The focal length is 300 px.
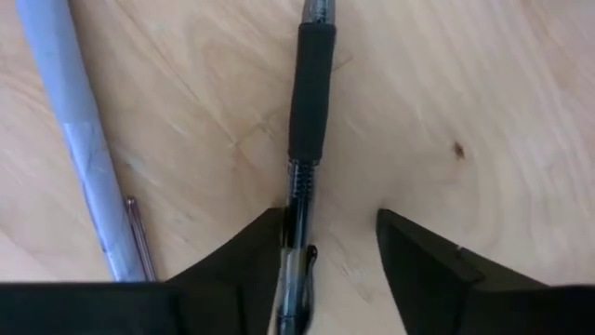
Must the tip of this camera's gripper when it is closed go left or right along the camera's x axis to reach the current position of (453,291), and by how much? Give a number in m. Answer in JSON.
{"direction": "right", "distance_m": 0.021}

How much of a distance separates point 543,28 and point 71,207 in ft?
0.52

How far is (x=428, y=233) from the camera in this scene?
3.23 inches

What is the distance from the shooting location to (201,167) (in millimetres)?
98

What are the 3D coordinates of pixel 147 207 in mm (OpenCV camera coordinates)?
(-52, 13, 102)

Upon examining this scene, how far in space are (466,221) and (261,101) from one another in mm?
84

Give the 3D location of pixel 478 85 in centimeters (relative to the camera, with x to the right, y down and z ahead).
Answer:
(5.6, -2.6, 9.2)

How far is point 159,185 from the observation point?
99 millimetres

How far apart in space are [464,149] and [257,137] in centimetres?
6.8

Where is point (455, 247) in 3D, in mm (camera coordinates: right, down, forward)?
(38, 19, 73)

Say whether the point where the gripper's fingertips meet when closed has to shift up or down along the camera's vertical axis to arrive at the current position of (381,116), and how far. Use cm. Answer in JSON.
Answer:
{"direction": "up", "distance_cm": 3.5}

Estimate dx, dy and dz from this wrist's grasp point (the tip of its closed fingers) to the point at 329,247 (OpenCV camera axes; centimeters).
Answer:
(0.1, 1.0, 0.1)

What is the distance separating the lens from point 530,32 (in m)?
0.09

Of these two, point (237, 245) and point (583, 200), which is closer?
point (237, 245)

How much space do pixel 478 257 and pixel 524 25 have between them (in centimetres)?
6.9

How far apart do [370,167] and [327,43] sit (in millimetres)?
41

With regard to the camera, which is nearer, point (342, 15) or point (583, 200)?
point (342, 15)

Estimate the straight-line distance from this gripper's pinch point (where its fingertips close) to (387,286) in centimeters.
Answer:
3.7

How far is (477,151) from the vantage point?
0.325 ft

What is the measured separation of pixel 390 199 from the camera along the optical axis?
4.09 inches

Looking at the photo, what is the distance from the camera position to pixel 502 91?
0.304 ft

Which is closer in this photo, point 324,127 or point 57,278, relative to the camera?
point 324,127

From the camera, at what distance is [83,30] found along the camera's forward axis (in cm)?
8.3

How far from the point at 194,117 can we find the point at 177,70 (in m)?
0.01

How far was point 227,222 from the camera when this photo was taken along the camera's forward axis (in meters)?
0.10
